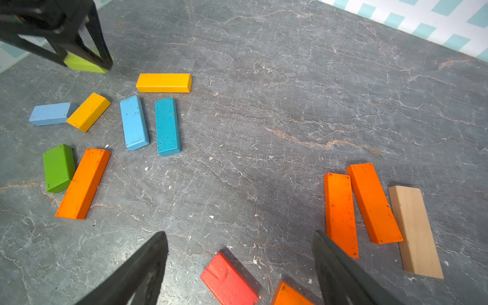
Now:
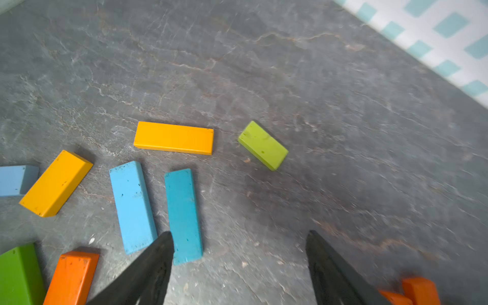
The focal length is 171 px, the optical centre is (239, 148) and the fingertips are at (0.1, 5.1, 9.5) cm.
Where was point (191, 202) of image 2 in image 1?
[171, 116]
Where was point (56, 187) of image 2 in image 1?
[87, 111]
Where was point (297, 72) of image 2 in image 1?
[256, 37]
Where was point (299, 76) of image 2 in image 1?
[258, 39]
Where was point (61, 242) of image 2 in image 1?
[88, 147]
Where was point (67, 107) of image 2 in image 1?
[98, 74]
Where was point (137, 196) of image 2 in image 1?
[136, 114]
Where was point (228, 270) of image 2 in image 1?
[198, 161]
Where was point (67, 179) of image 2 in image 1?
[94, 107]
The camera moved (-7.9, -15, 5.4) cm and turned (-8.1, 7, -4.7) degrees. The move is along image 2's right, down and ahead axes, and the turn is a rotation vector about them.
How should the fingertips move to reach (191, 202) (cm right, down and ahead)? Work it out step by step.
Same point in image 1: (171, 116)
Lens distortion: small
Without the rotation = (171, 116) rotated by (8.1, -7, 4.7) degrees = (146, 80)
Disparity in y = 80 - 202 = -122 px
Pixels from centre = 80 - 148 = -68 px
Depth = (focal length * move down - pixels from centre * move ahead) / disparity = (171 * (-15) - (-68) * 5.4) / (-122) = (-2565 - (-367.2)) / (-122) = -2197.8 / (-122) = 18.0 cm
Right of the camera ~ -5.1 cm
Down from the camera ~ 5.4 cm
Offset = (right, down, depth) - fingertips = (-5.1, 5.4, 18.0) - (0.1, 5.1, 9.5) = (-5.2, 0.3, 8.5) cm
If I closed now, would that point be between the fingertips? no
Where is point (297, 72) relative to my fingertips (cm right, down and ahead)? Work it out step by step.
Same point in image 1: (256, 37)
Lens distortion: small, but non-square pixels can throw off triangulation
Depth by eye ~ 27.3 cm
Right of the camera ~ 9.2 cm
Down from the camera ~ -11.3 cm
Offset = (right, down, depth) - fingertips = (9.2, -11.3, 27.3) - (0.1, 5.1, 9.5) = (9.1, -16.4, 17.8) cm
If I closed now, would that point be between the fingertips? no
